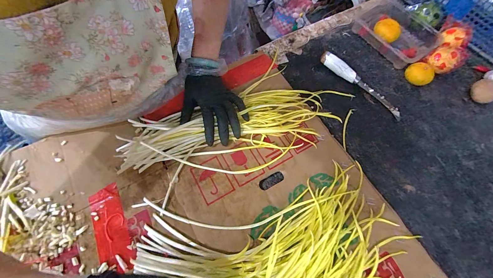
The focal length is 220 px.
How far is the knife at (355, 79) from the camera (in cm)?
46.0
